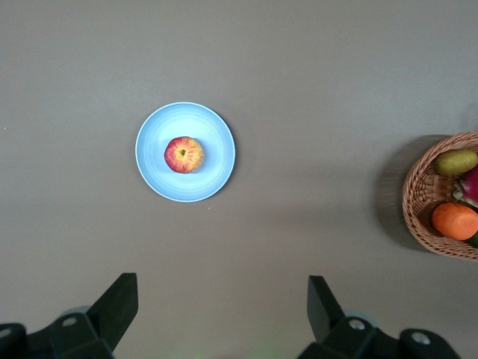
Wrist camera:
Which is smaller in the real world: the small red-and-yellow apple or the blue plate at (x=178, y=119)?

The small red-and-yellow apple

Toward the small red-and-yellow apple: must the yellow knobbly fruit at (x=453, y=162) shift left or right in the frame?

Left

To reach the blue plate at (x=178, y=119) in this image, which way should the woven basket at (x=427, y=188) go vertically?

Up

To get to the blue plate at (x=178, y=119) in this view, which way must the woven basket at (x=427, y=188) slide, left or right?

Left

